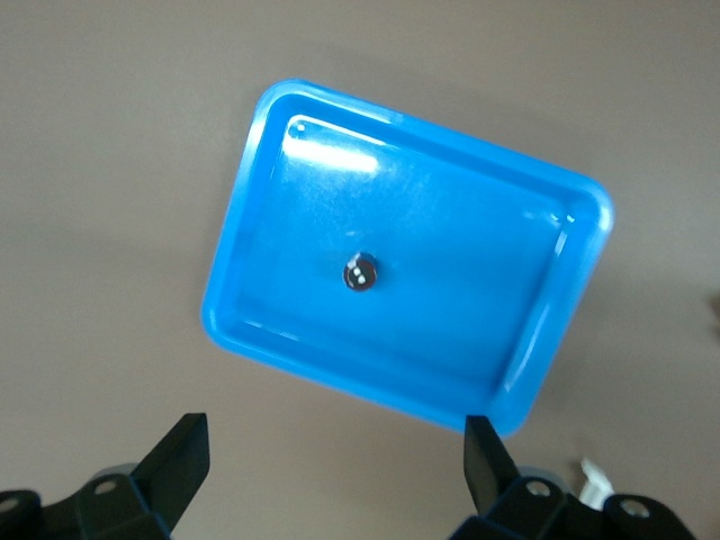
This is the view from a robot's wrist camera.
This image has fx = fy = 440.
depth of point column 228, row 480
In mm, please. roughly 490 mm
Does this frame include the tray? yes
